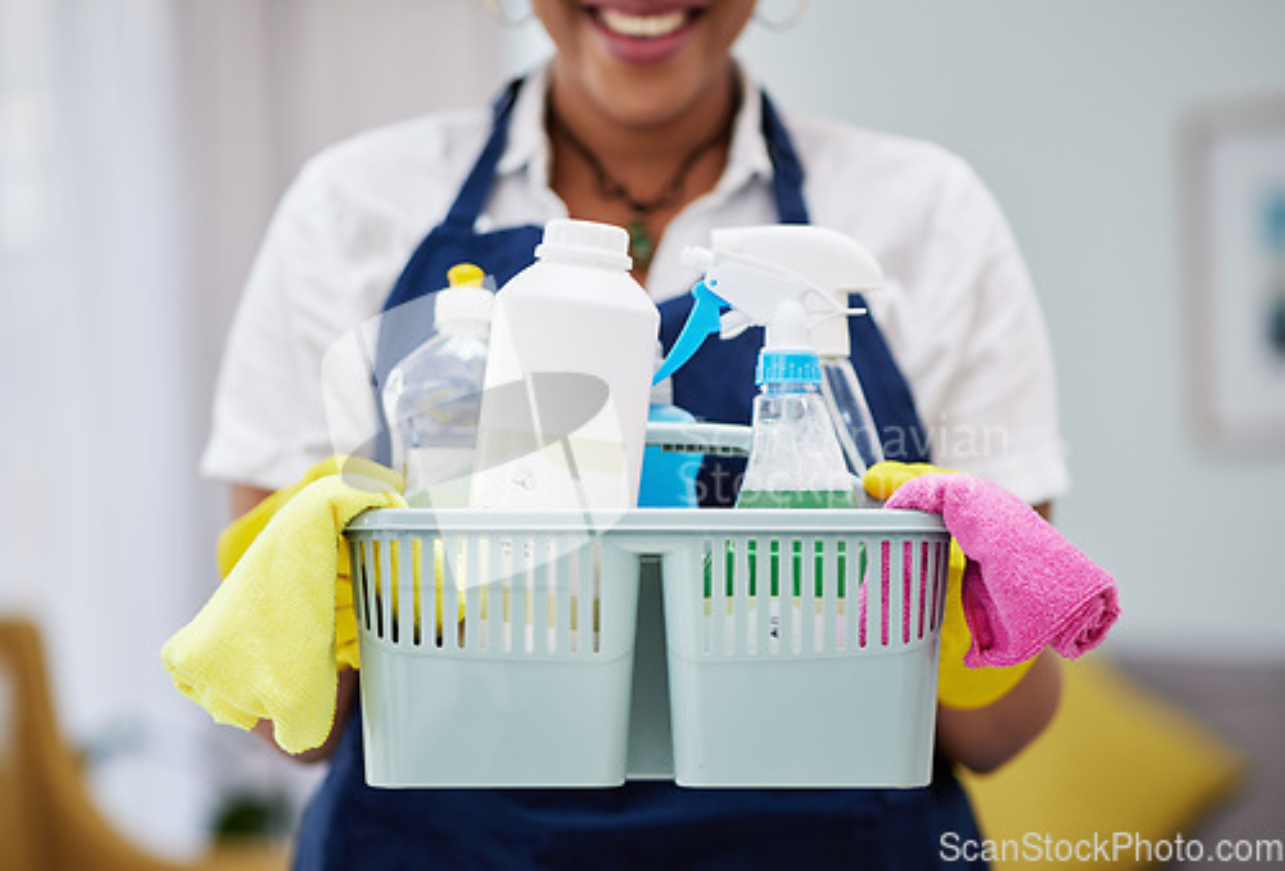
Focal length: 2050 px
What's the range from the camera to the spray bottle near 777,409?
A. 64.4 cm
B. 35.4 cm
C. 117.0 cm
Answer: C
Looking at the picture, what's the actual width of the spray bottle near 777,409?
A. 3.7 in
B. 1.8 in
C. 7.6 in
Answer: A
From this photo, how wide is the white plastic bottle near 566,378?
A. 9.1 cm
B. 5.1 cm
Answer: A
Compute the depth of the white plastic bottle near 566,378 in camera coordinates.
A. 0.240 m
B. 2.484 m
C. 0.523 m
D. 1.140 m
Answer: D
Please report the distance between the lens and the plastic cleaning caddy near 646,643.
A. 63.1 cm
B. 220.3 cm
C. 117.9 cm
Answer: C
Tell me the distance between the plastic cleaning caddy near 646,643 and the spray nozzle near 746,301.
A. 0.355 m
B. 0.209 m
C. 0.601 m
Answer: B
